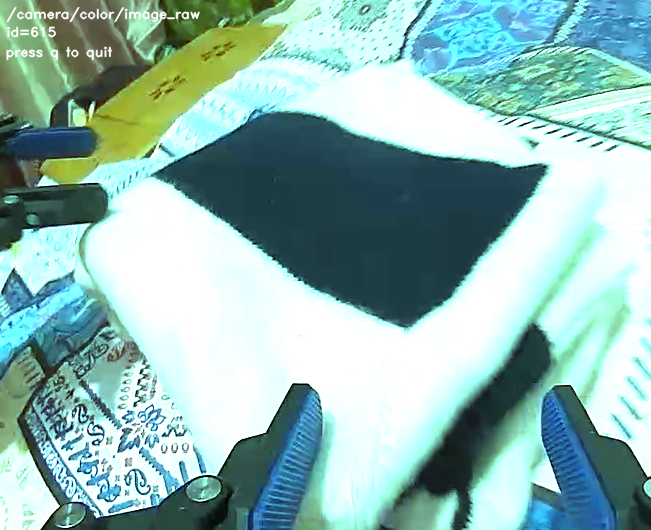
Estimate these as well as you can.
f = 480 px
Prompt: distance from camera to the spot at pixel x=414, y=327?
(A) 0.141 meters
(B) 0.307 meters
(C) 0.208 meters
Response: (A)

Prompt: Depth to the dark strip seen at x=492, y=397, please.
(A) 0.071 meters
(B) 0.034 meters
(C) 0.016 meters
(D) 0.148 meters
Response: (D)

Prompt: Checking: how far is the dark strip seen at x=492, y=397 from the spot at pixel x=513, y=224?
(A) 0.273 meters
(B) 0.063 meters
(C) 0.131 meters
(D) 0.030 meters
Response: (B)

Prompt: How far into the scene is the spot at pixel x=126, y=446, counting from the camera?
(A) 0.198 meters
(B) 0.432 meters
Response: (A)

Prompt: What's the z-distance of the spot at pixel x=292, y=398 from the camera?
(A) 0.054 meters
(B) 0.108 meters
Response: (B)

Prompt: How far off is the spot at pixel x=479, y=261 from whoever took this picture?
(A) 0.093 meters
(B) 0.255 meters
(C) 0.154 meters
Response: (C)

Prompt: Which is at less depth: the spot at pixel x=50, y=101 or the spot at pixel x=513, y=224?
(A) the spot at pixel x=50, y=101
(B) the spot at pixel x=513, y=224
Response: (B)

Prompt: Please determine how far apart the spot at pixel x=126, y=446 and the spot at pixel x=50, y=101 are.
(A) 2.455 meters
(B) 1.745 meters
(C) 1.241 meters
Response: (B)

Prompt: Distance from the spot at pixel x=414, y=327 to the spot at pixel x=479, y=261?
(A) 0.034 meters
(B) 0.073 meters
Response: (A)

